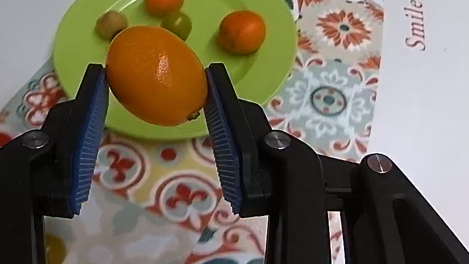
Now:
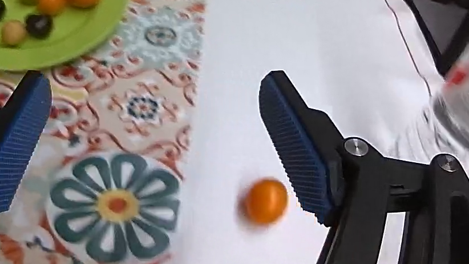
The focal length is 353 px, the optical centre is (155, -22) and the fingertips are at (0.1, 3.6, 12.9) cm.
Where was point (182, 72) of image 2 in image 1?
[348, 155]
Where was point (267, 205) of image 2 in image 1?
out of view
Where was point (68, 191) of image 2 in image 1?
out of view
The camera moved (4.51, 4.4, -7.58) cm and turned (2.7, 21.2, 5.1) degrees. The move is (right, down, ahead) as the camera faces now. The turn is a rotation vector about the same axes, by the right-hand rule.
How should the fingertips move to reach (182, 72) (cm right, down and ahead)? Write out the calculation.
In image 1: (348, 155)
Lens distortion: too large to triangulate
Depth ~ 31.5 cm
Right of the camera ~ 2.5 cm
Down from the camera ~ 8.6 cm
Offset = (right, down, depth) - fingertips = (2.5, 8.6, 31.5) - (0.1, 3.6, 12.9) = (2.4, 5.0, 18.6) cm
Between the fingers? no
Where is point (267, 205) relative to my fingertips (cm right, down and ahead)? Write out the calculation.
In image 1: out of view, so can't triangulate
Depth ~ 18.8 cm
Right of the camera ~ 7.4 cm
Down from the camera ~ 14.9 cm
Offset = (right, down, depth) - fingertips = (7.4, 14.9, 18.8) - (0.1, 3.6, 12.9) = (7.3, 11.3, 5.9) cm
Between the fingers? no
